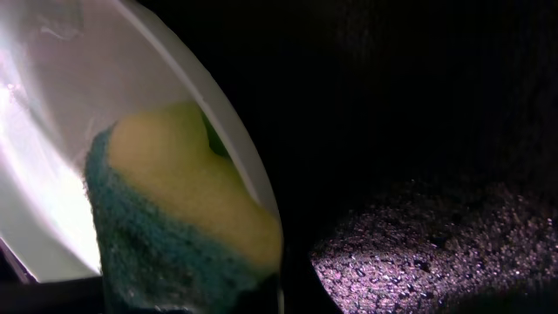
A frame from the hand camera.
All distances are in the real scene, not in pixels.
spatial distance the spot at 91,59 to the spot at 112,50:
0.014 meters
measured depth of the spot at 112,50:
0.091 meters
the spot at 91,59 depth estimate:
0.098 meters
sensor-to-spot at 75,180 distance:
0.140 meters
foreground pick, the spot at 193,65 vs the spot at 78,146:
the spot at 193,65
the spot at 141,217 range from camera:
0.060 meters
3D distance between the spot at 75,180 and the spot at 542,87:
0.175 meters
